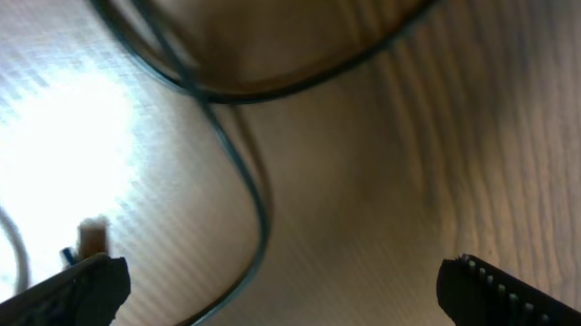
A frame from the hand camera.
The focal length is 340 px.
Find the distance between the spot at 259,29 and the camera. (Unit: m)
0.134 m

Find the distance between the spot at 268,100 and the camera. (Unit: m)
0.147 m

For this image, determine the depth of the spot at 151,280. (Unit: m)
0.176 m

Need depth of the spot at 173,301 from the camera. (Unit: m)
0.186 m

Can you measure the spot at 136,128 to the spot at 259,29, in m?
0.065 m

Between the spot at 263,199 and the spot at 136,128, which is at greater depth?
The spot at 263,199

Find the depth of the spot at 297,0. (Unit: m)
0.132 m

